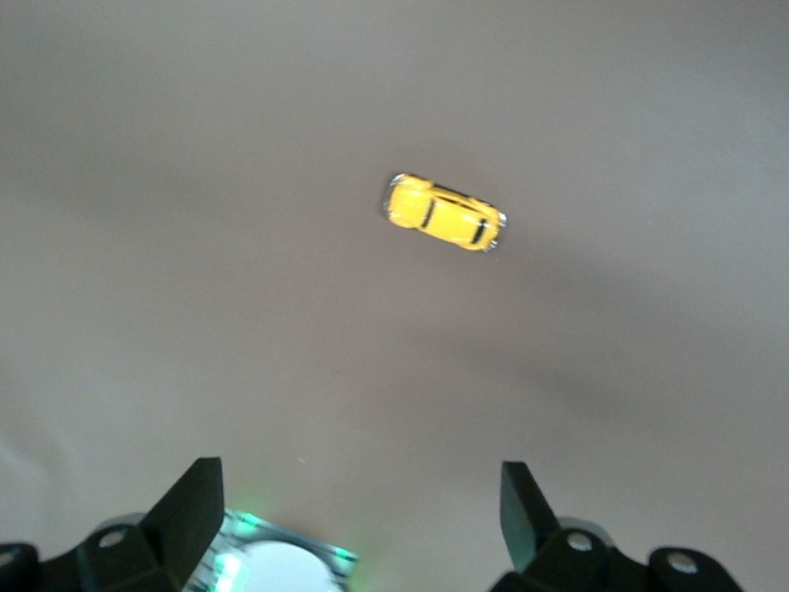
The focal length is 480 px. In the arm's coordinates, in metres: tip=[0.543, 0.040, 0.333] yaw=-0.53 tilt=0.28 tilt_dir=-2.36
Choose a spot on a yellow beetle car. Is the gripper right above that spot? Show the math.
Yellow beetle car: at (464, 221)
Going straight down, the gripper lands at: (407, 231)
Error right in the image ≈ 0.053 m
Error up in the image ≈ 0.018 m
Image right, in the arm's axes = (cos(yaw), sin(yaw)) = (cos(-0.53), sin(-0.53)) = (0.863, -0.506)
Image up, in the arm's axes = (-sin(yaw), cos(yaw)) = (0.506, 0.863)
Move = error right · image right + error up · image up = 0.053 · (0.863, -0.506) + 0.018 · (0.506, 0.863) = (0.055, -0.011) m
Target = tip + move = (0.543, 0.040) + (0.055, -0.011) = (0.598, 0.029) m
Distance to move = √(0.055² + (-0.011)²) = 0.056 m
Lined up (within 0.02 m)? 0.056 ≥ 0.02, so no
